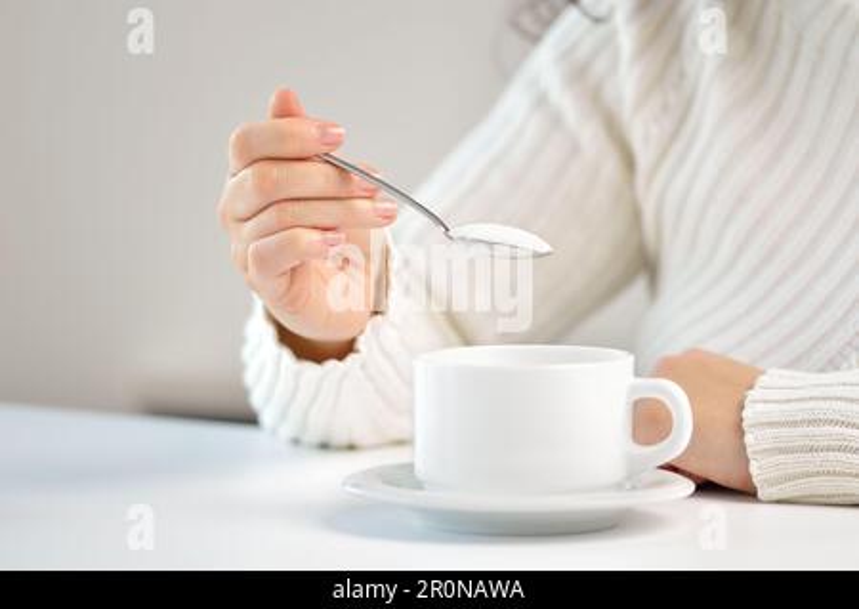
Compute the real length of the white ceramic cup @ x=535, y=419. [inches]
4.6 in

Give an estimate of the overall length of the white saucer @ x=520, y=504. [inches]
5.6 in

